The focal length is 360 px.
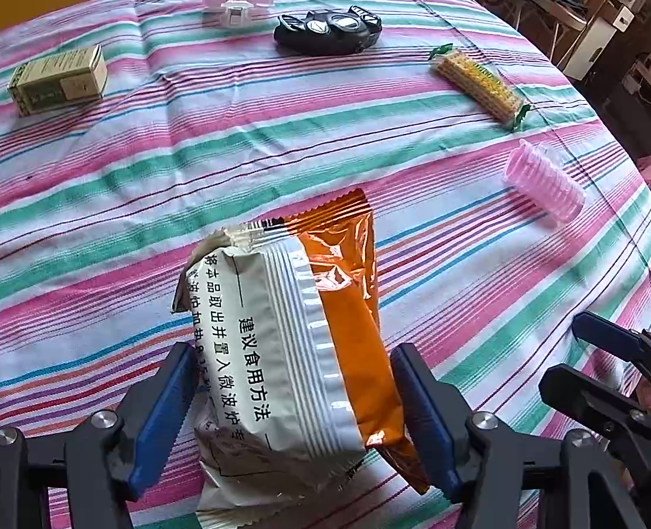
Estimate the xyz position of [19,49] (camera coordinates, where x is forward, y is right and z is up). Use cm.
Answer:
(19.5, -27.7, 19.9)

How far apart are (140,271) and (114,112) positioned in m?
0.117

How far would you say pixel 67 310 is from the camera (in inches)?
5.28

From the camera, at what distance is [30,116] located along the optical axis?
0.173 meters

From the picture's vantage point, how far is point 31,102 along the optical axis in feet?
0.545

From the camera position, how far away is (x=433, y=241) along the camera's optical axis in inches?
7.77

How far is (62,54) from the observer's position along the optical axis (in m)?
0.165

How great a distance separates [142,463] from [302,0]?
400mm

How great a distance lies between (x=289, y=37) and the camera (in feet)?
0.796

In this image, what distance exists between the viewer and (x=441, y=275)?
18.7cm

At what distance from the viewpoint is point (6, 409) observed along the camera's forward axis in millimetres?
104

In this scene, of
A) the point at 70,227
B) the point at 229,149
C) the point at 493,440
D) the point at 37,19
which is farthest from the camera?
the point at 37,19

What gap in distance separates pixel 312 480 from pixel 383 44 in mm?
342

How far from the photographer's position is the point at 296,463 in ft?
0.268

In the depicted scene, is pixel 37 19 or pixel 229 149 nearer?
pixel 229 149

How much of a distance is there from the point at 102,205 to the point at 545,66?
0.559 m

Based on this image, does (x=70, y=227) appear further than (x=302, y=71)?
No

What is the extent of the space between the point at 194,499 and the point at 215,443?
55 mm

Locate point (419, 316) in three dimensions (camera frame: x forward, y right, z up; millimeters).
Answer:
(173, 46, -25)

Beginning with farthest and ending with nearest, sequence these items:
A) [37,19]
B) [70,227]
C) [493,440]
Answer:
[37,19]
[70,227]
[493,440]

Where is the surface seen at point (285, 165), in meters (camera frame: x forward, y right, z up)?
(0.199, -0.023, 0.056)

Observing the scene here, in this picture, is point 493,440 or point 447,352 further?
point 447,352

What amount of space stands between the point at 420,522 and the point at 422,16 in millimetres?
476
